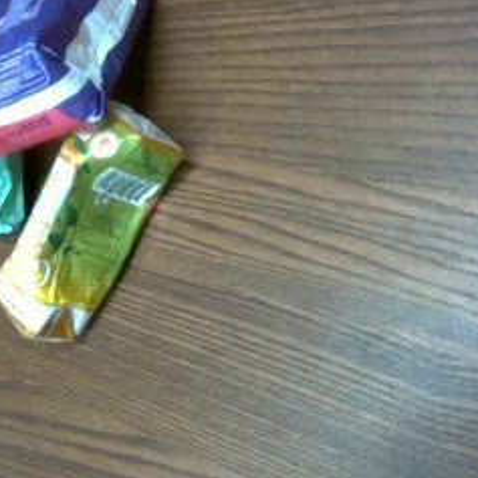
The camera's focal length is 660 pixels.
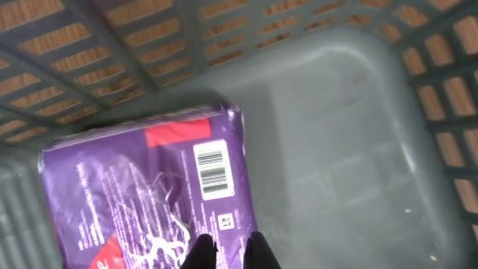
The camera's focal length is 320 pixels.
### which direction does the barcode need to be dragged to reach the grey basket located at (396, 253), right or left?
right

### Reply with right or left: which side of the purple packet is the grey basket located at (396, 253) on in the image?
right

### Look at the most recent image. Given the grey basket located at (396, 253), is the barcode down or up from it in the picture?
up

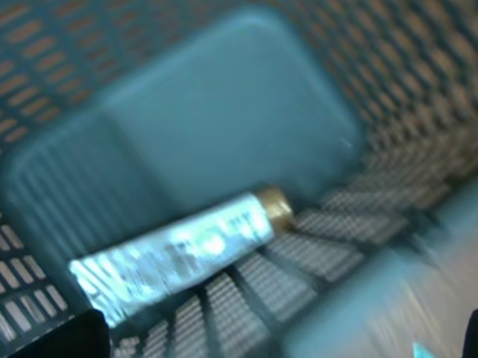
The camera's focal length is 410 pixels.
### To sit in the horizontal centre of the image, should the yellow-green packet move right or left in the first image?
right

